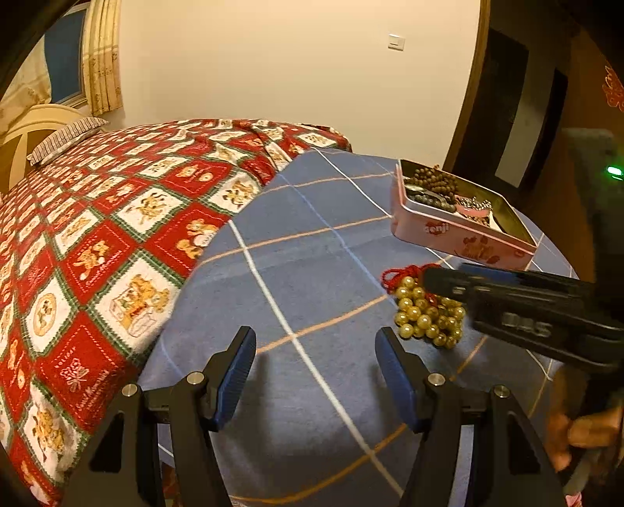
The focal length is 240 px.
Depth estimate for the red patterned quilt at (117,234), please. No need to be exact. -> About 205 millimeters
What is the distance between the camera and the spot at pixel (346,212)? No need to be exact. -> About 267 millimeters
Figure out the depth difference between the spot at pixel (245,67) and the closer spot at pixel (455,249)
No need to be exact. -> About 882 millimeters
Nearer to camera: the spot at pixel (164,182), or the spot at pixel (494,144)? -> The spot at pixel (164,182)
